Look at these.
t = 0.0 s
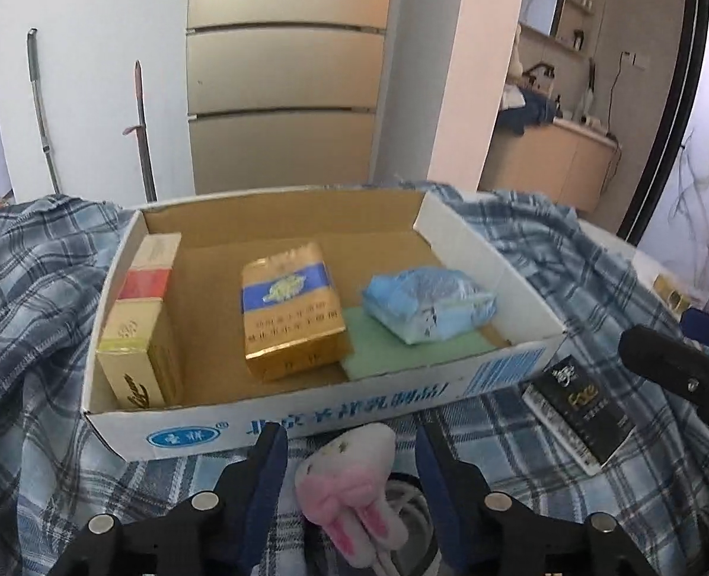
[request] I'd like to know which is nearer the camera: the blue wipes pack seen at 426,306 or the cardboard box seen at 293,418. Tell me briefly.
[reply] Looks like the cardboard box.
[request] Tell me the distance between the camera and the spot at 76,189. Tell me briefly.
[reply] The camera is 117.5 cm from the spot at 76,189.
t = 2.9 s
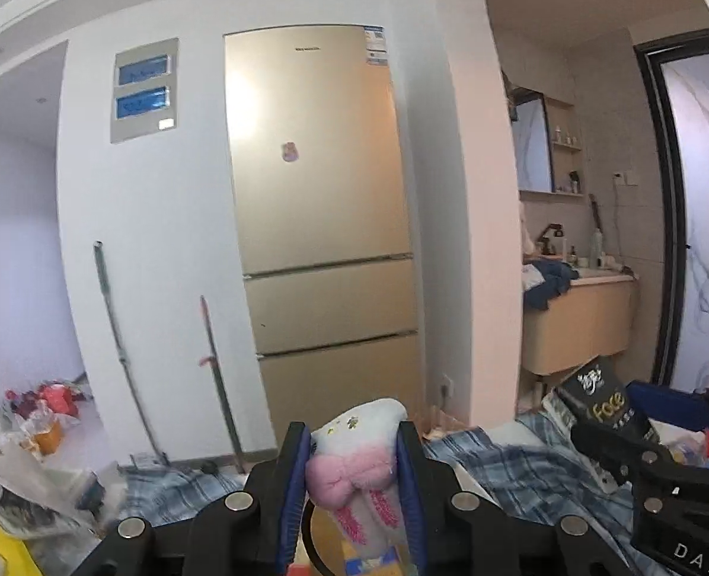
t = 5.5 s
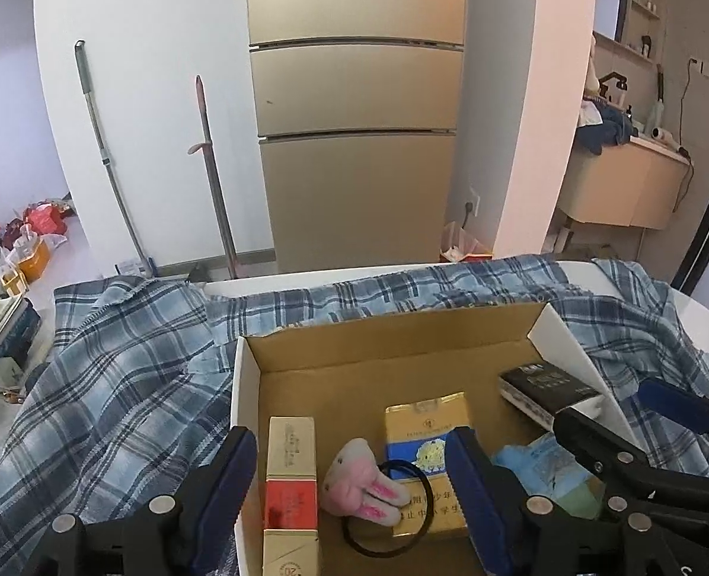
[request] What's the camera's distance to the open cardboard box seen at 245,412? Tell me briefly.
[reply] I'd estimate 19.6 cm.
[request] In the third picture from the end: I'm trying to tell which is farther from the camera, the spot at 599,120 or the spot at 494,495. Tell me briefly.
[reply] The spot at 599,120 is further away.
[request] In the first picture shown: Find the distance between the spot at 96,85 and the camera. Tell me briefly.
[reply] The spot at 96,85 sits about 97.2 cm away.
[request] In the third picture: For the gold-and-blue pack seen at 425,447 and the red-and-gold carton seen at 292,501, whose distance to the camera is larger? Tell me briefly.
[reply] Probably the gold-and-blue pack.
